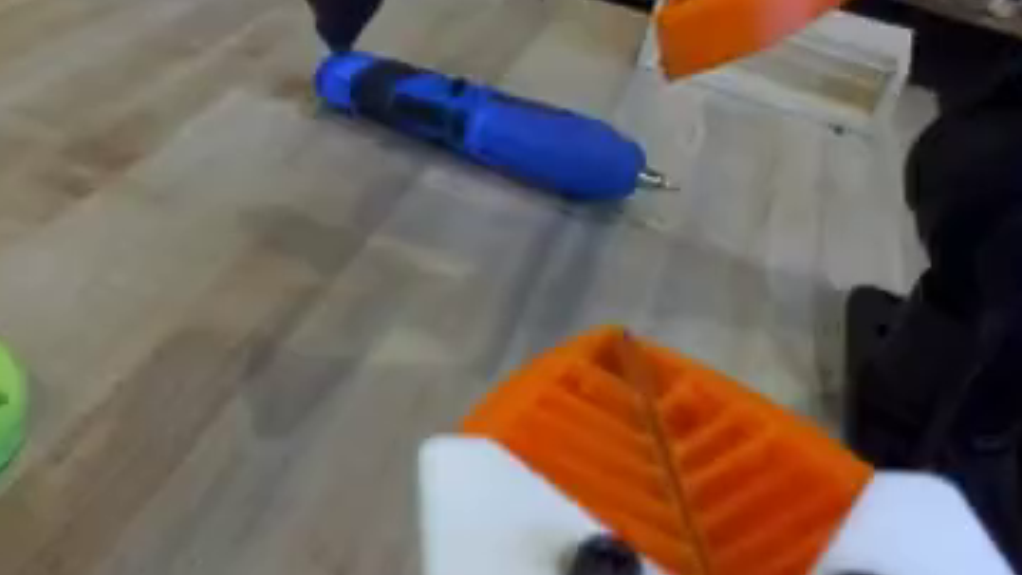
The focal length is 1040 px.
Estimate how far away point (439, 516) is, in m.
0.119
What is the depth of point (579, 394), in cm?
15.0
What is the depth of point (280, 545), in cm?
36.7
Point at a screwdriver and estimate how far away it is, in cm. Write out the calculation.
Position in the image: (479, 120)
Opposite edges: (476, 163), (500, 93)
Apparent size = sqrt((500 - 476)^2 + (163 - 93)^2) = 74 px
True size ≈ 4.2 cm
Distance = focal length * true size / apparent size = 1040 * 4.2 / 74 = 59.0 cm
